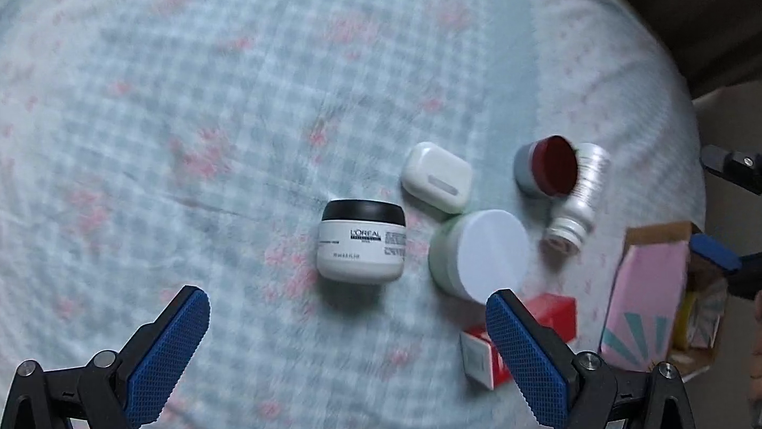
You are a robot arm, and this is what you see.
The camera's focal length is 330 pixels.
Swinging the camera left or right would put the red box located at column 551, row 310 farther from the centre of view. Which is it?
A. left
B. right
Answer:
A. left
Which way does the red box located at column 551, row 310 travel if it's shoved inward, toward the photo's middle, right or left?
A. left
B. right
Answer:
A. left
